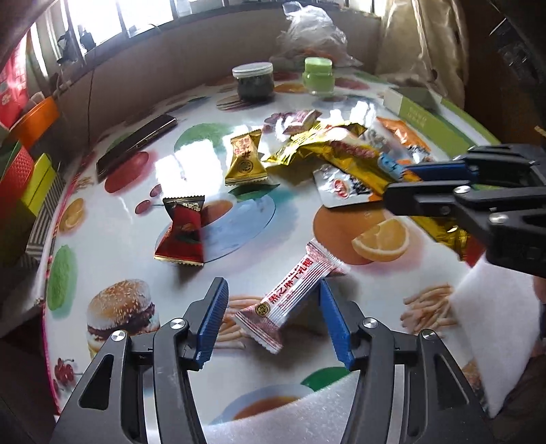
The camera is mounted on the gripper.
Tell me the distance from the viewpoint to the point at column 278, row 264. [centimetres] 14.5 cm
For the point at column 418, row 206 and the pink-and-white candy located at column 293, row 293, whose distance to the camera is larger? the pink-and-white candy located at column 293, row 293
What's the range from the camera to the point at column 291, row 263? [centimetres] 14.4 cm
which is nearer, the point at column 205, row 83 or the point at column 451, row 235 the point at column 451, row 235
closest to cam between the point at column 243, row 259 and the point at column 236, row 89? the point at column 243, row 259
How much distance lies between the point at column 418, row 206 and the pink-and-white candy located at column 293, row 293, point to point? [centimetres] 8.3 cm
